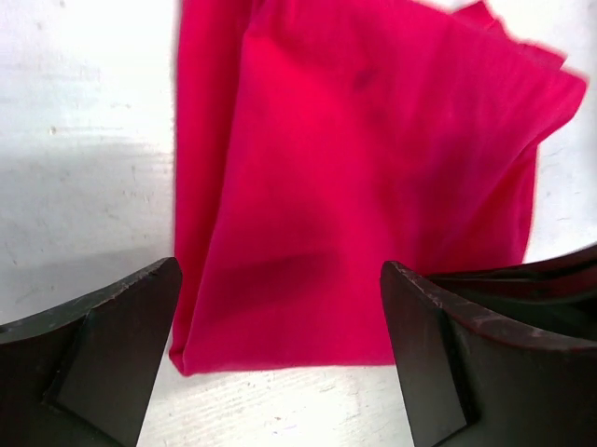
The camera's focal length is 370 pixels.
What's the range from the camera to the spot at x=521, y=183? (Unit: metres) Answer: 0.239 metres
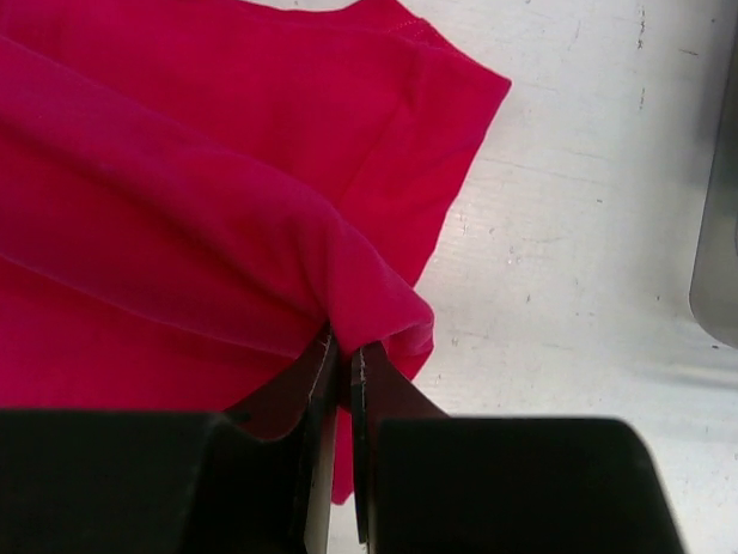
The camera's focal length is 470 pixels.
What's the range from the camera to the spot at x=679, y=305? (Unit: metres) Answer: 0.278 metres
